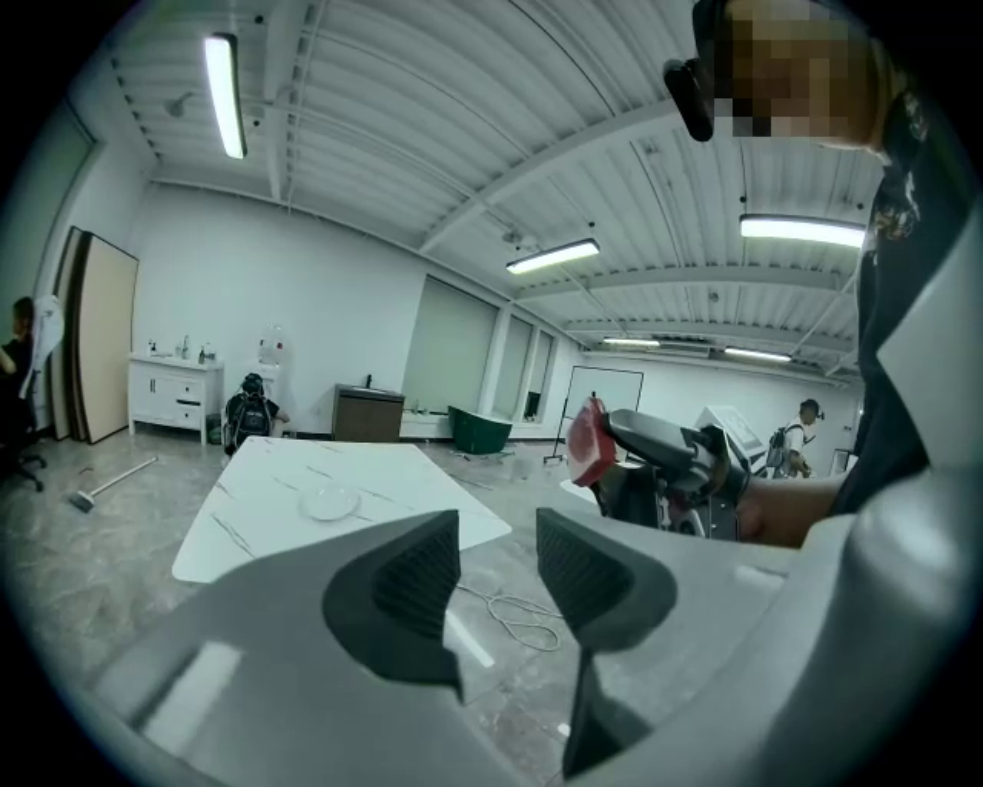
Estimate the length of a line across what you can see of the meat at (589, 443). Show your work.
Physical span ≈ 6.7 cm
Opposite edges: (581, 407), (597, 479)
Span in the image = √((597 − 581)² + (479 − 407)²) = 74 px
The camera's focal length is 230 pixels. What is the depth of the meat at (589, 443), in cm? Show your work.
Depth = focal length × physical span ÷ span in the image = 230 × 6.7 ÷ 74 = 20.8 cm
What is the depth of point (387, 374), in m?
3.07
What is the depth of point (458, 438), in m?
3.68
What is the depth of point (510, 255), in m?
2.99
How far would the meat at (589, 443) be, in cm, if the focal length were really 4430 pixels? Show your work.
Depth = focal length × physical span ÷ span in the image = 4430 × 6.7 ÷ 74 = 401.1 cm
